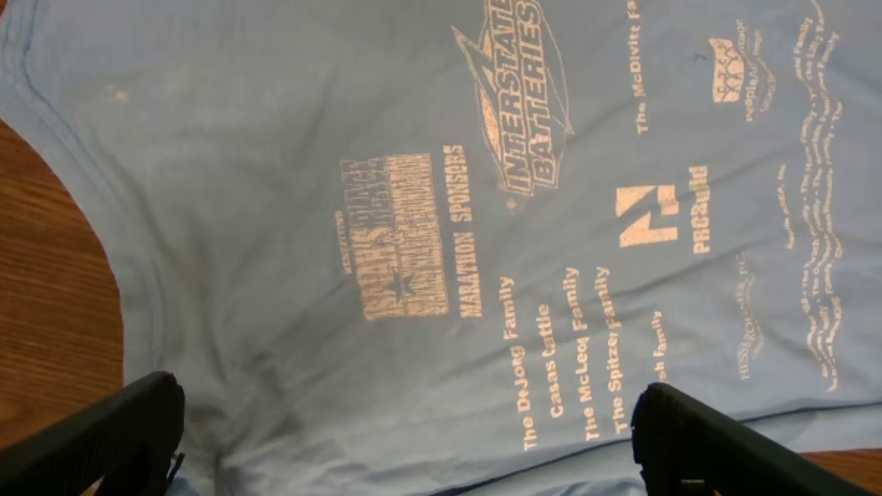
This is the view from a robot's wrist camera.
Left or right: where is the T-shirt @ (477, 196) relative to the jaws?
right
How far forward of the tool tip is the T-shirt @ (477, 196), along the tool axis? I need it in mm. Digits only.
176
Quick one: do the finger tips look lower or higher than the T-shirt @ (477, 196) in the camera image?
lower
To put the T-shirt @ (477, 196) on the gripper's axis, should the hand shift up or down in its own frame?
down
